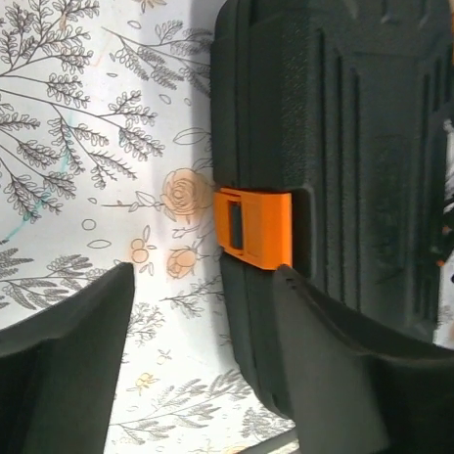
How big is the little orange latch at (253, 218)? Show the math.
Physical size ≈ 3.6 cm
Endpoints: (253, 191), (253, 264)
Size in pixels = 264 - 191 = 73 px
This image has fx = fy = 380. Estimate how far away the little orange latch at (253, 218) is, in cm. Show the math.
Distance from the camera = focal length · physical size / size in pixels = 380 · 3.6 / 73 = 18.7 cm
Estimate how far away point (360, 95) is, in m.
0.176
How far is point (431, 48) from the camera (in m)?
0.203
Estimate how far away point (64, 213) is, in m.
0.176
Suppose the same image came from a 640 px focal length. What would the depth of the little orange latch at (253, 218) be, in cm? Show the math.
Distance from the camera = focal length · physical size / size in pixels = 640 · 3.6 / 73 = 31.6 cm
